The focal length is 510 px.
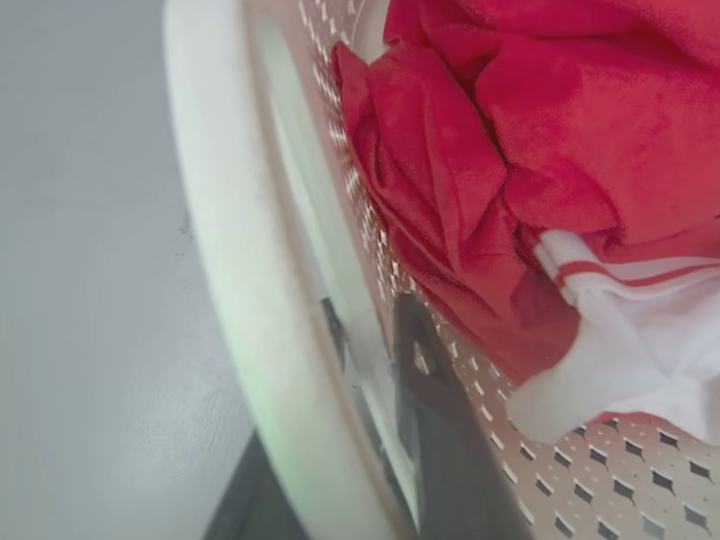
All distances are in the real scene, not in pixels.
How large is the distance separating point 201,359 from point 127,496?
158 millimetres

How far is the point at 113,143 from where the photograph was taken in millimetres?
432

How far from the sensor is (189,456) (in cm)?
46.7

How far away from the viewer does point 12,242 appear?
452 mm

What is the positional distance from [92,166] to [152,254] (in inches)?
3.52

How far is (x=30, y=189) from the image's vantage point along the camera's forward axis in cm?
44.5

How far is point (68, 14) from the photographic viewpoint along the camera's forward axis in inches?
16.49

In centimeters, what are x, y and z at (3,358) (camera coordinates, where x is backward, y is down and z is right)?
(-46.6, 8.1, -32.6)

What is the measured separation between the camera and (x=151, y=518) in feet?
1.57

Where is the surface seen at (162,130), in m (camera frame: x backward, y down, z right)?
(-0.427, -0.117, -0.164)

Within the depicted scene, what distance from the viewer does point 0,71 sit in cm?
43.0

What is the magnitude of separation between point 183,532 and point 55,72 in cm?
42.8

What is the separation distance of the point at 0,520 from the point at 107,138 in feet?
1.27

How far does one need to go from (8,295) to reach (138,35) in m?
0.26

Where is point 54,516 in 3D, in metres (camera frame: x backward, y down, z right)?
(-0.485, 0.238, -0.295)

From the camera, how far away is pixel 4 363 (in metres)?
0.47

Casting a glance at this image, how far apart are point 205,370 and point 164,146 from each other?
196 millimetres

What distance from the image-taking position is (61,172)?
1.443 ft
